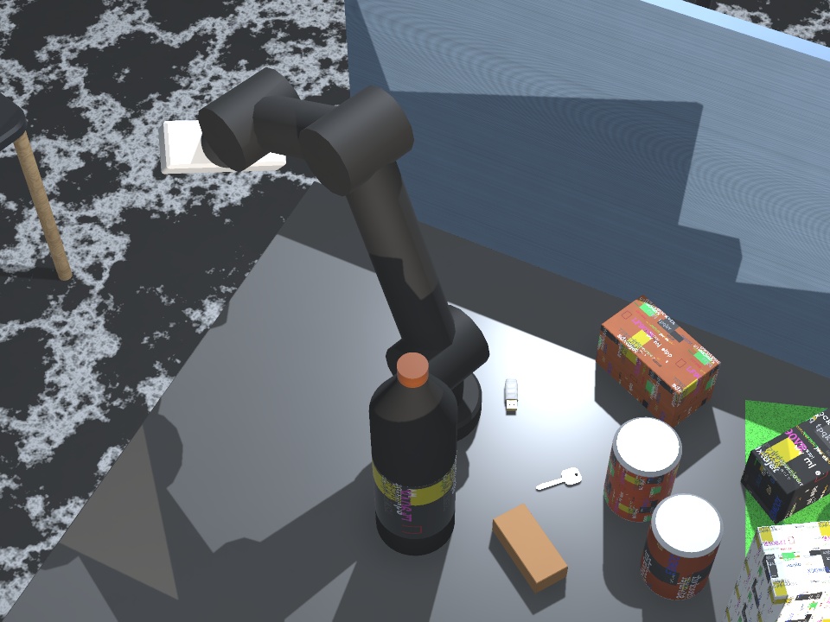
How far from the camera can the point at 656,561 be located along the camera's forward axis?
1.544 metres

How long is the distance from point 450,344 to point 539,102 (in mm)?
376

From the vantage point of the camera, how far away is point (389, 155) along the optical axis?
4.826 ft

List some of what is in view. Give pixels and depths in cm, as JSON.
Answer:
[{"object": "plug", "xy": [511, 394], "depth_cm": 173.6}, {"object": "can", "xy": [680, 546], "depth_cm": 150.7}]

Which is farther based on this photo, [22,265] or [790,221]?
[22,265]

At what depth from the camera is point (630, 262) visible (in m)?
1.970

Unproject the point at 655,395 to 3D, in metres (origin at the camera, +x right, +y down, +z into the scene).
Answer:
(0.276, 0.097, 1.697)

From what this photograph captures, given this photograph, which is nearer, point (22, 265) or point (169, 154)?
point (169, 154)

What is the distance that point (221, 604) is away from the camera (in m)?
1.593

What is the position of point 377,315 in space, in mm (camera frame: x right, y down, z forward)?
(-46, 6, 1815)

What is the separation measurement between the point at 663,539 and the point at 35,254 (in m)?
1.891

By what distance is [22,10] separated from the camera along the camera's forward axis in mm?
3481

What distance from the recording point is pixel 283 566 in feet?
5.312

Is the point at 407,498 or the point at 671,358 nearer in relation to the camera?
the point at 407,498

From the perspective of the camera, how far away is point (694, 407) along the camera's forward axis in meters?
1.720

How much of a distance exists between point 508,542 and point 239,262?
154.6 cm

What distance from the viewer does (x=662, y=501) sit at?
1.540 metres

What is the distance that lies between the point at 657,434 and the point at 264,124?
52.9 cm
